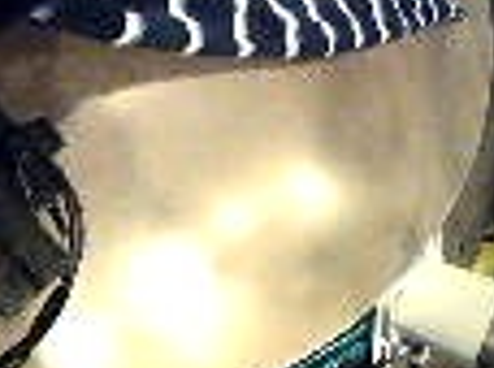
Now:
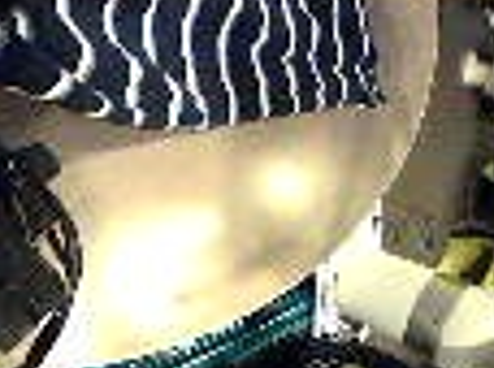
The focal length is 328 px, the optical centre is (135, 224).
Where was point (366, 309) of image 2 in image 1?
[436, 329]
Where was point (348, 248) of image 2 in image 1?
[413, 261]
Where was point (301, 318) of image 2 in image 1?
[357, 343]
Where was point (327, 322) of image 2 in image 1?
[386, 345]
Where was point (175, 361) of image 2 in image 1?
out of view
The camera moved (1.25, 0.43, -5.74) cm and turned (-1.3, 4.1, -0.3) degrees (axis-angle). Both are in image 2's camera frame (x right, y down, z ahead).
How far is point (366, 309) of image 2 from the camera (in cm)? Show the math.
Match in image 1: (436, 329)
Lens distortion: too large to triangulate
Estimated depth ≈ 32.6 cm
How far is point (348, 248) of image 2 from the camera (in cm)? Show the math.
Match in image 1: (413, 261)
Lens distortion: too large to triangulate
Estimated depth ≈ 36.5 cm
